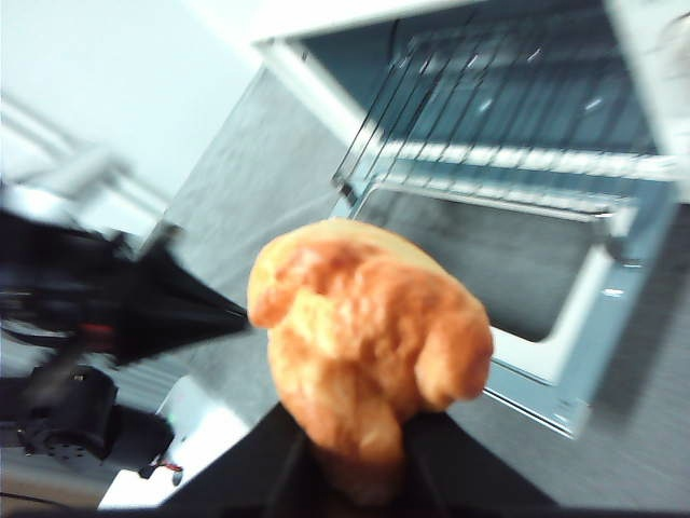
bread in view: YES
